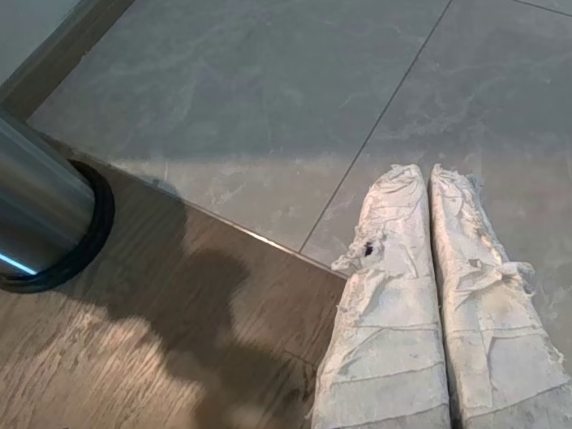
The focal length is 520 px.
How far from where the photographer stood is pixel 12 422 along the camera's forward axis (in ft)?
2.592

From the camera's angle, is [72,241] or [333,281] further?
[72,241]

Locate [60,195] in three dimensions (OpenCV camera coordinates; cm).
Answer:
(-31.2, -2.6, 80.1)

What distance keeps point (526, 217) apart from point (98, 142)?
73.2 cm

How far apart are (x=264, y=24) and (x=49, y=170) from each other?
47.9 cm

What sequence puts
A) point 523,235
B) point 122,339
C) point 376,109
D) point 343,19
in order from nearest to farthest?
point 523,235 → point 122,339 → point 376,109 → point 343,19

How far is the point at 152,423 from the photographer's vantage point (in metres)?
0.739

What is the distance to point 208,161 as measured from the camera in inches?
35.80

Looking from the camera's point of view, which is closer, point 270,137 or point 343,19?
point 270,137

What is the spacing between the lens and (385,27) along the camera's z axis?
958mm

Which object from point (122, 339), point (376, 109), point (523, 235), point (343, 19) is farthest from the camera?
point (343, 19)

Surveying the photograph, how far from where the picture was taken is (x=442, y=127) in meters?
0.834

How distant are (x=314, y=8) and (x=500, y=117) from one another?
0.428m

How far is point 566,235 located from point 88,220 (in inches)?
28.50

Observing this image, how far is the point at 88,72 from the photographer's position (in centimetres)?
106.0

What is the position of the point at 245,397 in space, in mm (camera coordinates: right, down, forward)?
(-52, 247, 722)

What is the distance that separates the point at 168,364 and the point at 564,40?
83.7 cm

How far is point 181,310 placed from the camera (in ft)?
2.637

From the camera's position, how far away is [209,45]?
102.8cm

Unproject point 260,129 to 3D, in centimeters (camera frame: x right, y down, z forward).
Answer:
(-4.0, -14.5, 91.7)

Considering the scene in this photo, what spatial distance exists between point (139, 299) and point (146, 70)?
44.9cm

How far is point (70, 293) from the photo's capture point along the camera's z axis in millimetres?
860
